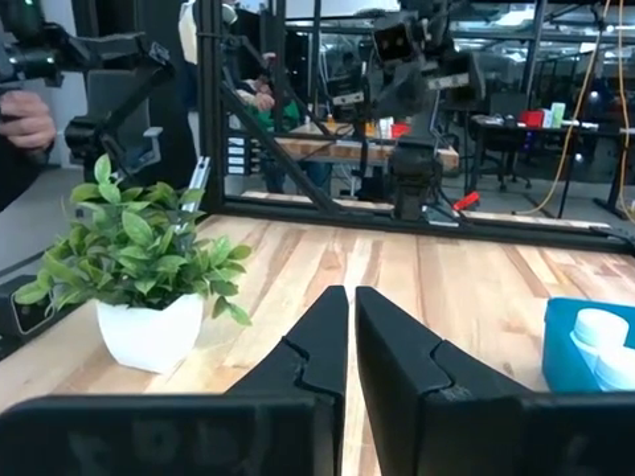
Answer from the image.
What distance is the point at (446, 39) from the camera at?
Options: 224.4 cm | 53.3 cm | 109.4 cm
53.3 cm
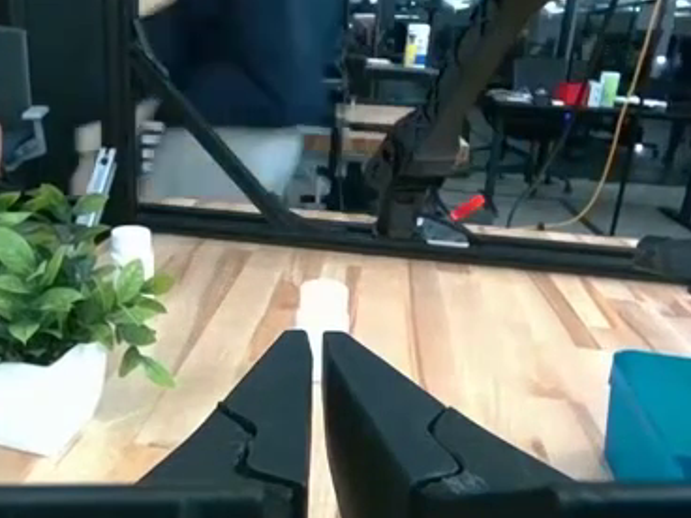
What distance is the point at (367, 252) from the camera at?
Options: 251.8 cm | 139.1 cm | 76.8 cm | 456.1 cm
76.8 cm
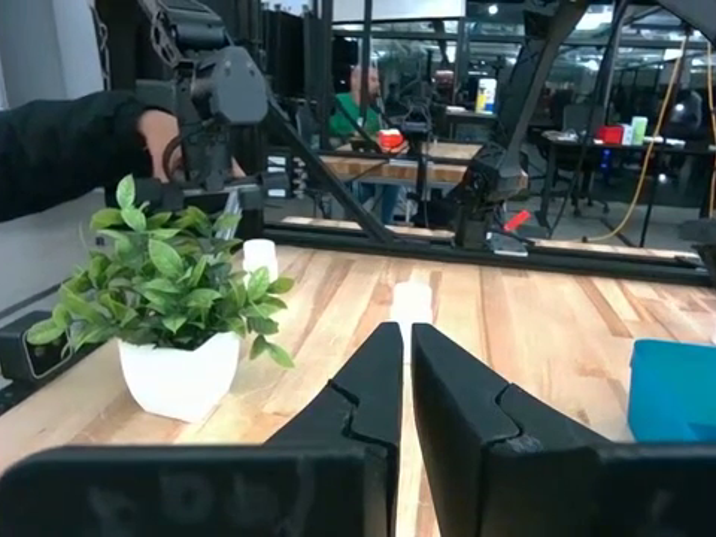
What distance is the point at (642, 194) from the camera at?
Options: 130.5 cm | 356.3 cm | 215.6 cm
356.3 cm
